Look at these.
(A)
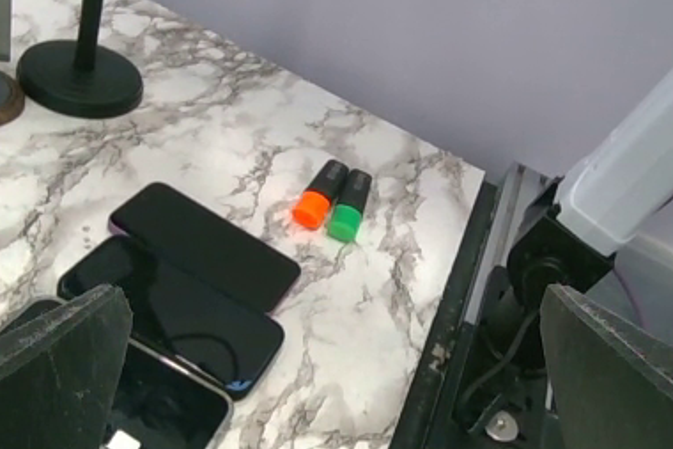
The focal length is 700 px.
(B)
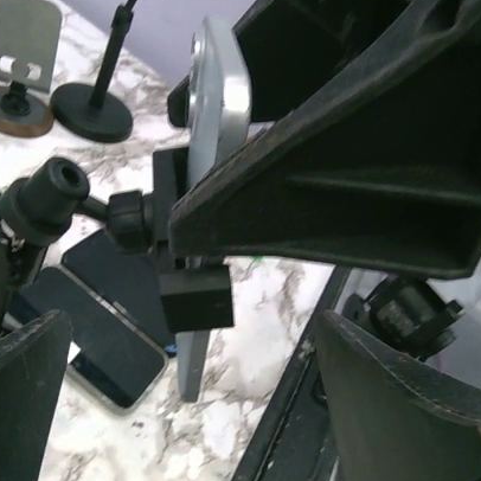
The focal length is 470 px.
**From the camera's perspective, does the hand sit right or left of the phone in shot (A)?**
right

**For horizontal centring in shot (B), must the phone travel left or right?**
right

